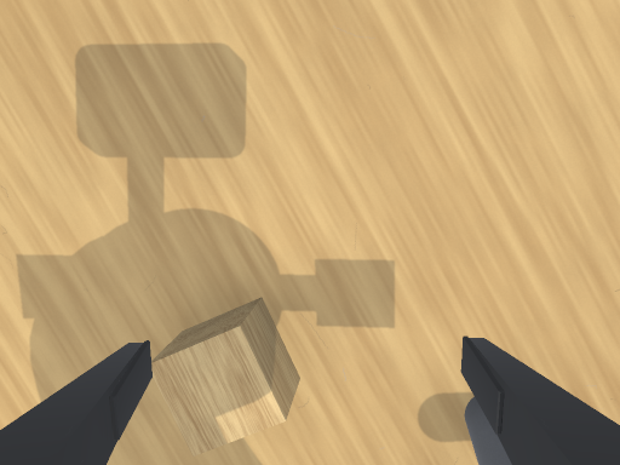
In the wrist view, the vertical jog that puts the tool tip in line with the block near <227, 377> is 1.6 inches down.
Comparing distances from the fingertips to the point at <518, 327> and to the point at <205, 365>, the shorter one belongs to the point at <205, 365>.
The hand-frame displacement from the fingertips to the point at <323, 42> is 0.3 inches to the right, 3.9 inches up and 4.5 inches forward.
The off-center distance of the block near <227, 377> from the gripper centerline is 1.3 inches to the left.
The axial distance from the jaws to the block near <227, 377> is 2.5 inches.
